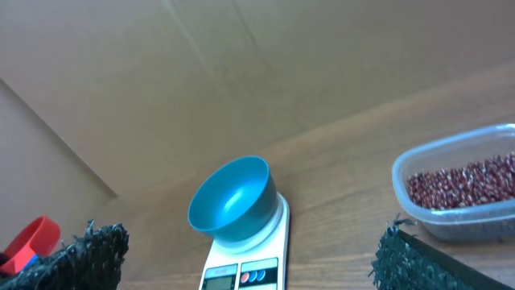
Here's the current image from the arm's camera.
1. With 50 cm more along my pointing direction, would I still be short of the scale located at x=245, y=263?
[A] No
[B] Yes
A
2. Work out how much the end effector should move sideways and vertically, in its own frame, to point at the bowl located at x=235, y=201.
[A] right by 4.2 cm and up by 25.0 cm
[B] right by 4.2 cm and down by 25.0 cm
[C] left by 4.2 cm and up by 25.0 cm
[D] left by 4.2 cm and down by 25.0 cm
D
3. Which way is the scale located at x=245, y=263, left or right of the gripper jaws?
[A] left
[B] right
A
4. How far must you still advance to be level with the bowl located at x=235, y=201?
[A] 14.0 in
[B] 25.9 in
A
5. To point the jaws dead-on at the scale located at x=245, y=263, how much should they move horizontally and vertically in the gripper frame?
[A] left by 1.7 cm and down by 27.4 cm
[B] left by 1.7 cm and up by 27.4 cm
A
